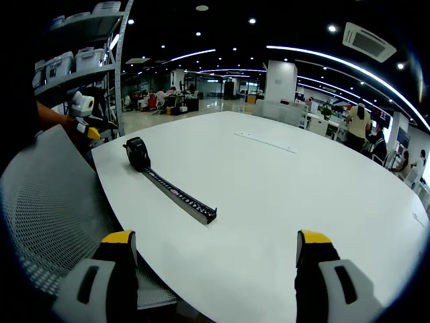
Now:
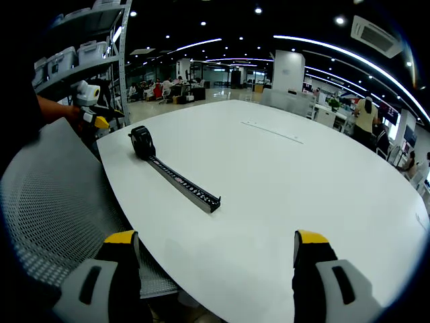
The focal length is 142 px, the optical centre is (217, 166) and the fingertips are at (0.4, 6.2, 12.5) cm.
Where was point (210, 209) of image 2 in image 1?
[207, 221]
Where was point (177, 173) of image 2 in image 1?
[172, 185]
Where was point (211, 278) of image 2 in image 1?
[210, 287]
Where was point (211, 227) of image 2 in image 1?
[208, 238]
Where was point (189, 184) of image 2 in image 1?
[185, 196]
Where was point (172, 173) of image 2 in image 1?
[167, 185]
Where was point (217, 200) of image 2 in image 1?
[213, 211]
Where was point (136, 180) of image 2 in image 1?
[131, 191]
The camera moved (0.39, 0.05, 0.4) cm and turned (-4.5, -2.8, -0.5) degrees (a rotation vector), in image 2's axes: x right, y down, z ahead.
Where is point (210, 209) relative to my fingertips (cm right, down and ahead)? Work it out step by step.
Match in image 1: (207, 221)
Lens distortion: small
Corrected for the turn = (207, 221) rotated by (4.5, 2.8, 0.5) degrees = (214, 208)
Parallax in x = 214 − 210 = 4 px, too small to triangulate
Depth by eye ≈ 23.3 cm
Right of the camera ≈ -1.0 cm
Down from the camera ≈ 7.3 cm
From the fingertips = (right, down, depth) − fingertips = (-1.0, 7.3, 23.3) − (0.4, 6.2, 12.5) = (-1.4, 1.1, 10.8) cm
Would the fingertips close on that exact spot? no
